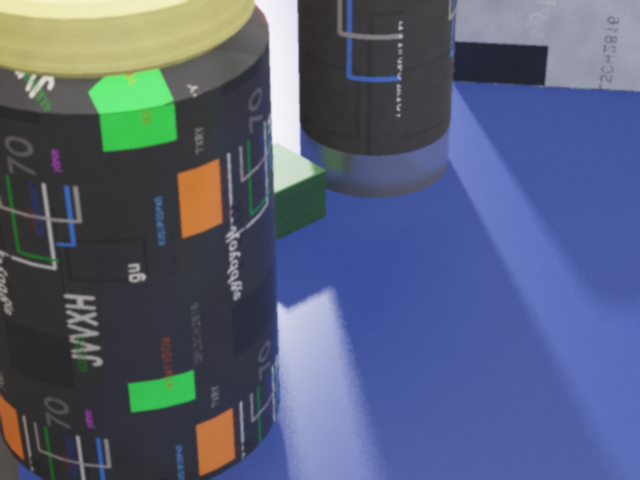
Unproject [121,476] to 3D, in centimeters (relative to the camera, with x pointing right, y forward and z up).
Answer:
(-4.4, 30.9, -5.2)

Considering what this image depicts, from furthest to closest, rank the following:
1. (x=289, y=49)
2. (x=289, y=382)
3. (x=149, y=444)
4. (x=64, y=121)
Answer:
(x=289, y=49), (x=289, y=382), (x=149, y=444), (x=64, y=121)

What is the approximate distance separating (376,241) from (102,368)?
0.134m

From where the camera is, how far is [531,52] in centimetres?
48.0

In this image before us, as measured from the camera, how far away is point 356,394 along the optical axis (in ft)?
1.150

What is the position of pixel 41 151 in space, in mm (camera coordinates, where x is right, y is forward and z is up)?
(-53, 264, 17)

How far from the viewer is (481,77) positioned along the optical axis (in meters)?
0.488

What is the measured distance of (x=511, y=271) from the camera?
0.395 metres

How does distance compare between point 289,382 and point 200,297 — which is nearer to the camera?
point 200,297

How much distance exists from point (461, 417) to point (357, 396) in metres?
0.027

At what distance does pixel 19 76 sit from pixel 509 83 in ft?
0.847

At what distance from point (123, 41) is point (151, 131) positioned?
0.018 meters

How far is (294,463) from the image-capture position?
330 mm

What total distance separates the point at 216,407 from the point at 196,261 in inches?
1.58

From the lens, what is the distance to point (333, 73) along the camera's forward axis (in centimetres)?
40.8

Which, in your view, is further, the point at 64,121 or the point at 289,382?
the point at 289,382

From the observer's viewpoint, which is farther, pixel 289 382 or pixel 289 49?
pixel 289 49

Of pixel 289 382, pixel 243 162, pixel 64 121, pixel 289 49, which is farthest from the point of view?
pixel 289 49

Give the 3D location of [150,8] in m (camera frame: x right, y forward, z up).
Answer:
(-0.031, 0.253, 0.042)

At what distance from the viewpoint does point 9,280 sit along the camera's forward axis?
0.941ft

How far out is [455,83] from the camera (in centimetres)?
49.0

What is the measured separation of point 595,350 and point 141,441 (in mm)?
127

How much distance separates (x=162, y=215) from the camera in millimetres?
274
